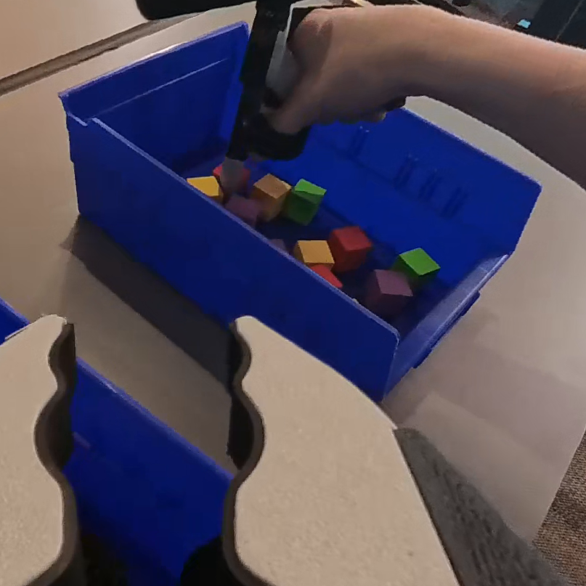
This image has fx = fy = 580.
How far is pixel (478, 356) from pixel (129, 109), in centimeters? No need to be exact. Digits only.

33

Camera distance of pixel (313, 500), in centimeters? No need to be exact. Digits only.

8

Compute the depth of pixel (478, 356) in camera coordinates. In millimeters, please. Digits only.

496

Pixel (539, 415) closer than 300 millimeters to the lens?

No.

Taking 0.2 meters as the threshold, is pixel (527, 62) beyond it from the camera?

Yes.

